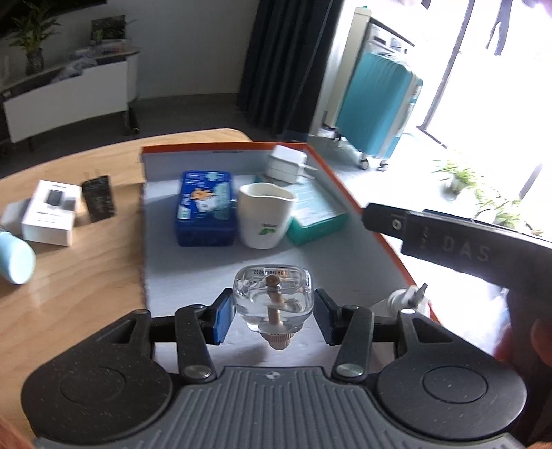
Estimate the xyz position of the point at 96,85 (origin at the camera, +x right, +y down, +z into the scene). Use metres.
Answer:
(-0.730, -0.616, 0.725)

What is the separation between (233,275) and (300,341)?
0.085 meters

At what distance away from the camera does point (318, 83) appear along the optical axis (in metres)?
1.081

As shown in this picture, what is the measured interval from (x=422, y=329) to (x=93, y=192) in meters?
0.289

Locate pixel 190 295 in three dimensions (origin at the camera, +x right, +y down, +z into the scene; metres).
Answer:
(-0.073, 0.050, 0.210)

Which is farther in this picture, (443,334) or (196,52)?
(196,52)

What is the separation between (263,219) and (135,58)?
48.08 inches

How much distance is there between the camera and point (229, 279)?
23.0 cm

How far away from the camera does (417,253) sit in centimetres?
9.8

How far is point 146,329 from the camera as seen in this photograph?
0.081 metres

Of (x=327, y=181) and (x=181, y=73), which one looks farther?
(x=181, y=73)

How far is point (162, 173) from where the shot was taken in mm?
298

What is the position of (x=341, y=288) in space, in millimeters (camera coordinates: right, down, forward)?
(66, 51, 247)

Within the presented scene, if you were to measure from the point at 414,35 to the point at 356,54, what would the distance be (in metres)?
1.357

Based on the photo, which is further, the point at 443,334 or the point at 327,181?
the point at 327,181

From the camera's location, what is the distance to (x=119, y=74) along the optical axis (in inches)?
29.71

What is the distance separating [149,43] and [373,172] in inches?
58.25

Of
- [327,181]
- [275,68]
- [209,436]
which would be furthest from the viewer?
[275,68]

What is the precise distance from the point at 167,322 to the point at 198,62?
5.406ft

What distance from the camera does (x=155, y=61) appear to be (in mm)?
1117

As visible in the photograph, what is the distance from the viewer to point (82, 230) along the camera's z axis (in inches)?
8.91

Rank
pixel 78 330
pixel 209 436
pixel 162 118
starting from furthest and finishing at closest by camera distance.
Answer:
1. pixel 162 118
2. pixel 78 330
3. pixel 209 436

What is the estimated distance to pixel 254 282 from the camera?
0.455ft
